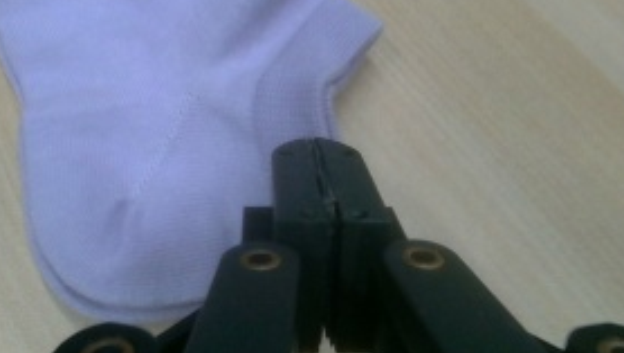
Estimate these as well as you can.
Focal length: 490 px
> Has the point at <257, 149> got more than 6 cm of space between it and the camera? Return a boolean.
True
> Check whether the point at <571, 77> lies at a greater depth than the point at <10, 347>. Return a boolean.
True
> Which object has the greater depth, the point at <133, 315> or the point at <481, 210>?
My answer is the point at <481, 210>.
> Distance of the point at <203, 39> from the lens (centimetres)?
About 11.3 cm from the camera.
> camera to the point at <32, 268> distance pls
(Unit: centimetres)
The depth is 11.1 cm.
